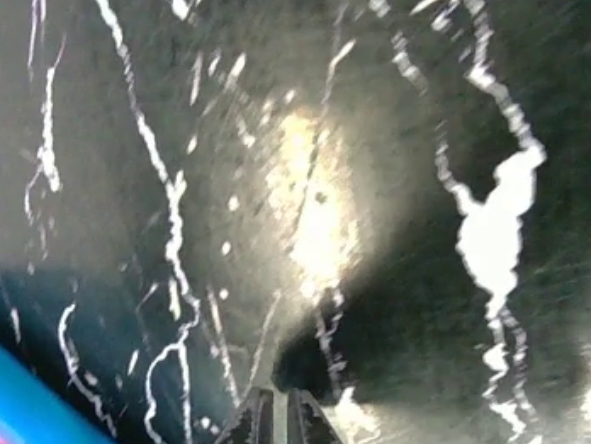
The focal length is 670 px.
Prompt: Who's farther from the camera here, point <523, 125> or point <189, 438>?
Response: point <523, 125>

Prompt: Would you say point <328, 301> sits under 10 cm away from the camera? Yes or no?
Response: No.

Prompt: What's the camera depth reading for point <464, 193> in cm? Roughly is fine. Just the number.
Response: 12

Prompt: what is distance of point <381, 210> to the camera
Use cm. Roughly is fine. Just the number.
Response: 13

